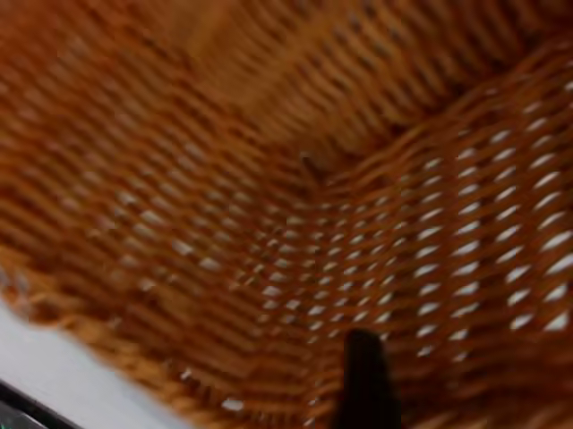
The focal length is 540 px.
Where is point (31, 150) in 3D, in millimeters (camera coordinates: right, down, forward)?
(-75, -21, 164)

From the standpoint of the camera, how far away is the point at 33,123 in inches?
6.53

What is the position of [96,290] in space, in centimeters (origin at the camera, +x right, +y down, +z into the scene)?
(-5.4, 2.1, 16.0)

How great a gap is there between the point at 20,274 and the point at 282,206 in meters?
0.084

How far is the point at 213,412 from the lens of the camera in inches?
6.40

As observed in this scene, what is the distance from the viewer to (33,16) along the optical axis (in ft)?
0.550

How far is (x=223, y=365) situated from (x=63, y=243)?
2.35 inches

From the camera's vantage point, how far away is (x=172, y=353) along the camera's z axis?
0.532 feet

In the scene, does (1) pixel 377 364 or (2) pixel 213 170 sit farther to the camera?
(2) pixel 213 170

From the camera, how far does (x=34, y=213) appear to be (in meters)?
0.159

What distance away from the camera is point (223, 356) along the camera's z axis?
167mm

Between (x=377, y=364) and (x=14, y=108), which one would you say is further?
(x=14, y=108)

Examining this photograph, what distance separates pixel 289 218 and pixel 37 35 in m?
0.098

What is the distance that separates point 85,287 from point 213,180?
0.054 m

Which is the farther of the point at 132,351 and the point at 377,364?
the point at 132,351

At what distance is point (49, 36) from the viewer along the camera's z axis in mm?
170

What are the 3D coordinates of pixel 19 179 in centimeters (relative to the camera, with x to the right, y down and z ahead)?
(-7.6, -1.2, 16.0)

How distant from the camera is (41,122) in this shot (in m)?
0.167

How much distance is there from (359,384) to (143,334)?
0.273ft

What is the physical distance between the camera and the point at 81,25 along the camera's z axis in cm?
17.2
